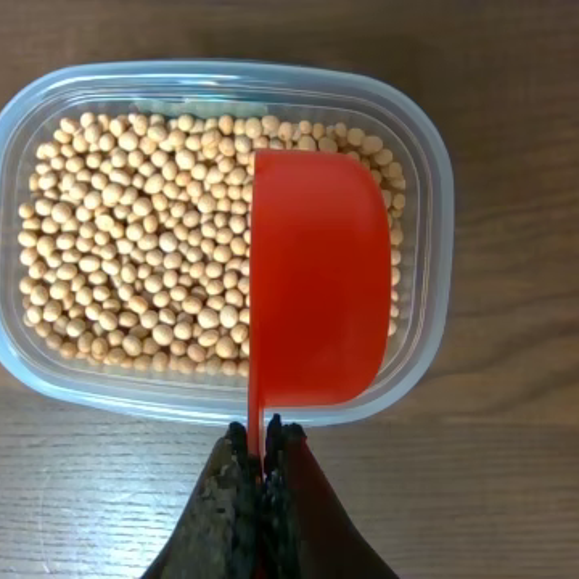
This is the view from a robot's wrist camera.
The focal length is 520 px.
Which side, right or left, should the arm veer to avoid clipping the soybeans?
right

If the soybeans were slid sideways to the farther side edge of the photo, which edge would it reach, right or left?
right

